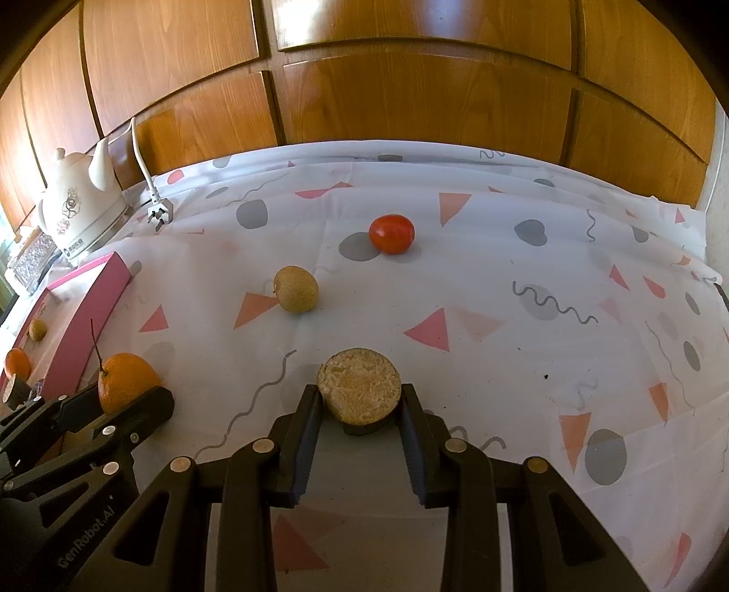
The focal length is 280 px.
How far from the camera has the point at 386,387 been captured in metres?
0.105

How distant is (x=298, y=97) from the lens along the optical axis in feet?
0.871

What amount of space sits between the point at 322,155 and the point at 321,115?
2.34 inches

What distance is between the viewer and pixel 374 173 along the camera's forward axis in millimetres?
264

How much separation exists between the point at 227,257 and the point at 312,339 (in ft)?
0.353

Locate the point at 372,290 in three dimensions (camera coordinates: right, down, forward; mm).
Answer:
(8, -15, 167)

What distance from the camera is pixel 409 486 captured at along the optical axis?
0.313 feet

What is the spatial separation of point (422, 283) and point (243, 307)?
0.365ft

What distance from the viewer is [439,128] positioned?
0.277 metres

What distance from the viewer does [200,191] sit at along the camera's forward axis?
1.020ft

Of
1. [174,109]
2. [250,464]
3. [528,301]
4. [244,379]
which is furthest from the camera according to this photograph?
[174,109]

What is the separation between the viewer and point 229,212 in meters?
0.218

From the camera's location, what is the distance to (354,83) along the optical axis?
0.247m

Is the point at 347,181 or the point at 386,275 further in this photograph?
the point at 347,181

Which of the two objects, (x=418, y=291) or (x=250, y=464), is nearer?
(x=250, y=464)

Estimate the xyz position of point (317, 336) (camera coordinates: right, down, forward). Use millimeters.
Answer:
(-22, 11, 148)

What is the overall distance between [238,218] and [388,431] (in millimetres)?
206

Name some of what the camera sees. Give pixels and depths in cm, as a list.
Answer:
- red tomato (391, 233): 17.7 cm
- tan round fruit (296, 289): 14.7 cm
- wooden panel wall (410, 82): 23.8 cm
